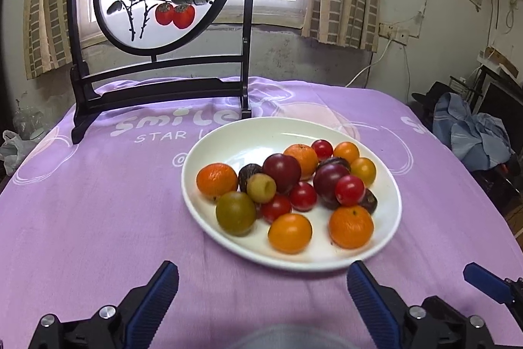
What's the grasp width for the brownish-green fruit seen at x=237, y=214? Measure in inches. 1.4 inches.
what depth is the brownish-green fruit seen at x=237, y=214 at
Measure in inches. 8.0 inches.
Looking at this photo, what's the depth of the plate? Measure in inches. 12.7 inches.
